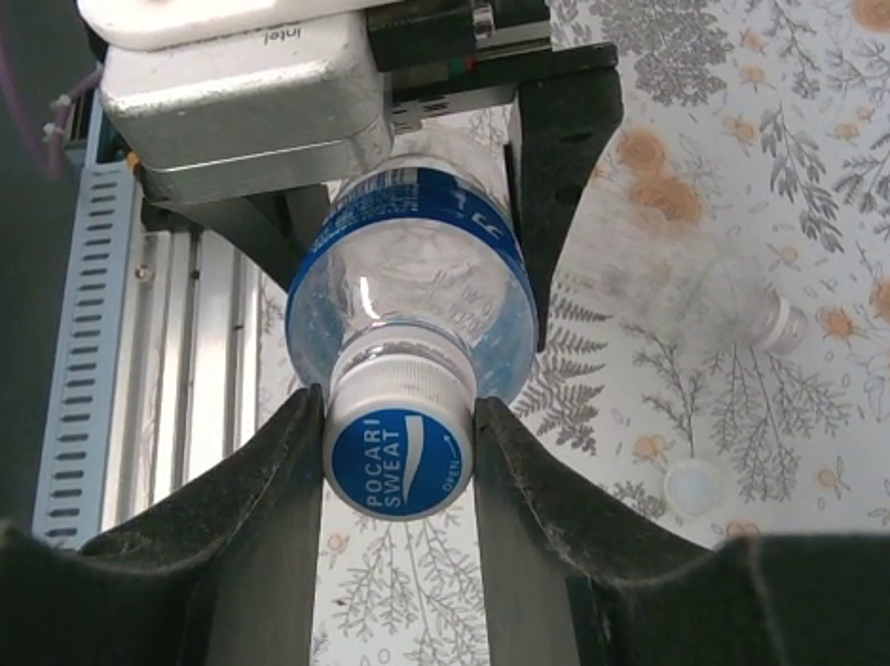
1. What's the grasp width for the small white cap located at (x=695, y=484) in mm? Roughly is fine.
33 millimetres
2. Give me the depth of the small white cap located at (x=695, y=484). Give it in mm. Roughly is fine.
397 millimetres
